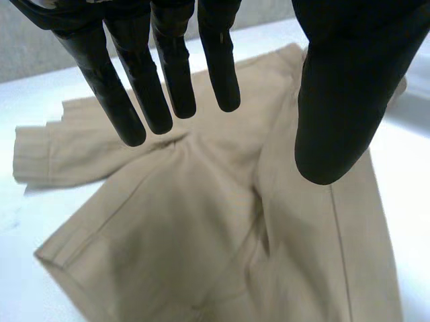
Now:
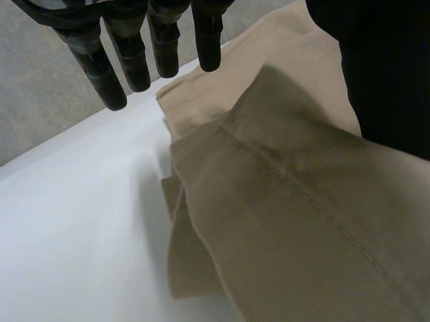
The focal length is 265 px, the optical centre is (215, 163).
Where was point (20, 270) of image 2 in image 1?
out of view
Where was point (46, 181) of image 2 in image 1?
out of view
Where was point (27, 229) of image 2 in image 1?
out of view
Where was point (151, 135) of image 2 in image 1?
[53, 115]
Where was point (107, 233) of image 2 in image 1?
[9, 161]
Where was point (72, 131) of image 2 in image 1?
[1, 89]
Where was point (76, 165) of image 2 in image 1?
[0, 121]
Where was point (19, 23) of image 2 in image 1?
out of view
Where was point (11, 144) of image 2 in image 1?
out of view
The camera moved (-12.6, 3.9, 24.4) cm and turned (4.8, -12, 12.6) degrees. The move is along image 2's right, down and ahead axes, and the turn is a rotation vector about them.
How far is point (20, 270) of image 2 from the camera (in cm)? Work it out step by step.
Same point in image 1: out of view, so can't triangulate
Estimated depth ≈ 17.1 cm
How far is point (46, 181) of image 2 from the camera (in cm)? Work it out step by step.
Same point in image 1: out of view, so can't triangulate
Estimated depth ≈ 30.7 cm
